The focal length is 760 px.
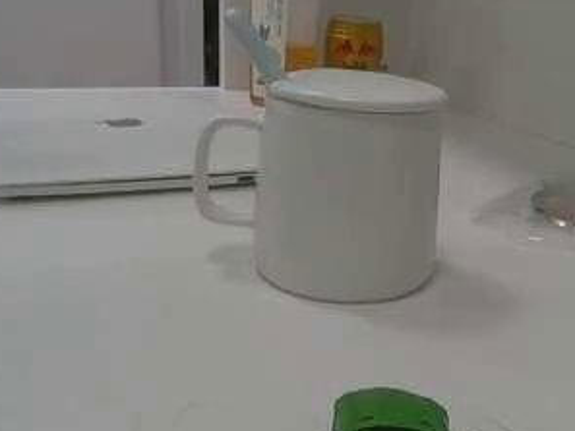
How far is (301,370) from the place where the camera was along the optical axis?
0.963 ft

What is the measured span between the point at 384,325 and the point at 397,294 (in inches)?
1.16

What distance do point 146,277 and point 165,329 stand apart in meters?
0.059

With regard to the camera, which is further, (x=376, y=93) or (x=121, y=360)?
(x=376, y=93)

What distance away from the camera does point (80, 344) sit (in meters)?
0.310

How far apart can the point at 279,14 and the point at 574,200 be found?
401mm

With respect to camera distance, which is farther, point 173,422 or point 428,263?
point 428,263

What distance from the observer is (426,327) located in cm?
33.2

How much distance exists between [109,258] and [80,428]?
0.154m

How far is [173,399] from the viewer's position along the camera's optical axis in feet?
0.894

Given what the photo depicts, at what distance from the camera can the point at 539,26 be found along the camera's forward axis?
0.736 m

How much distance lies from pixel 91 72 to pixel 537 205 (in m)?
2.120

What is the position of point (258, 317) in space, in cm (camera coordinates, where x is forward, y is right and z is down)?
(33.7, -1.2, 4.6)

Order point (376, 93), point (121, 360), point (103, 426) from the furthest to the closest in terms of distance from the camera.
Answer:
point (376, 93) > point (121, 360) > point (103, 426)

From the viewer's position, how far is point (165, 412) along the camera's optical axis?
10.39 inches

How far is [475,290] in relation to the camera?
0.372 m

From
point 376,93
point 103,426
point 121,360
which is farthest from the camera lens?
point 376,93

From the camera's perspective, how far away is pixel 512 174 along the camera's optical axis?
23.38 inches

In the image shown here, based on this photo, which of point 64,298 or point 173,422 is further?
point 64,298

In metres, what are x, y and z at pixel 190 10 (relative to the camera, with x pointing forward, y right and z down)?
(2.349, -0.278, -0.599)

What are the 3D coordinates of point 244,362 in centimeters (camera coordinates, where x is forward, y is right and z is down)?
(29.8, -1.6, 5.8)

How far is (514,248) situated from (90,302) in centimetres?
23.6

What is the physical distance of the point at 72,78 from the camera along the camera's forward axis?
2.417 metres
